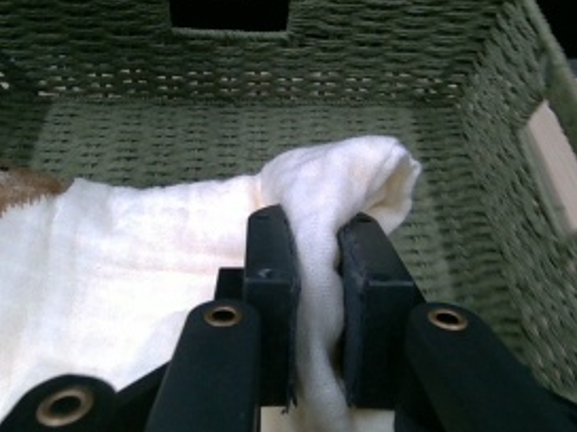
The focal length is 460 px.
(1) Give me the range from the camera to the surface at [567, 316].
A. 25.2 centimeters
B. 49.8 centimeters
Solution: A. 25.2 centimeters
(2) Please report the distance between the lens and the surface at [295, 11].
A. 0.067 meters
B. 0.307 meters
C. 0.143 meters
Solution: B. 0.307 meters
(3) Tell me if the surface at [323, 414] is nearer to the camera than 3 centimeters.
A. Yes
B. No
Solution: B. No
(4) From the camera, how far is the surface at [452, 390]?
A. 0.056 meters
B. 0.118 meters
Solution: A. 0.056 meters
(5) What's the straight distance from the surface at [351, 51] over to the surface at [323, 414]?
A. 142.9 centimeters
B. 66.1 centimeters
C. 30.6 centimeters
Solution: C. 30.6 centimeters
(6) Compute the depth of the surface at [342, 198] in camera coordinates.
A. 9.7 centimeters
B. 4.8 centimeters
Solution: A. 9.7 centimeters
